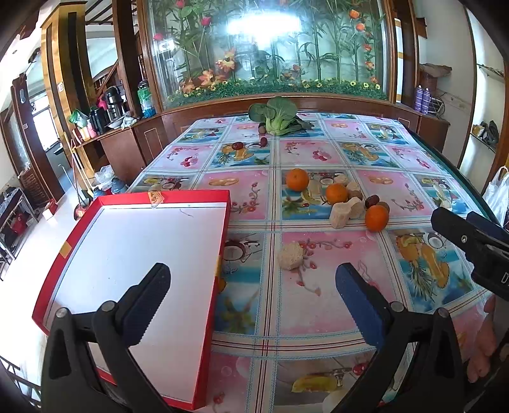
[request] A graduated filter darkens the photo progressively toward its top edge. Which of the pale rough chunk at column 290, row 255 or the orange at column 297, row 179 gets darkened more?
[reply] The orange.
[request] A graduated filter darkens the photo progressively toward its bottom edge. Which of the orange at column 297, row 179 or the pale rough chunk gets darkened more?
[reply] The pale rough chunk.
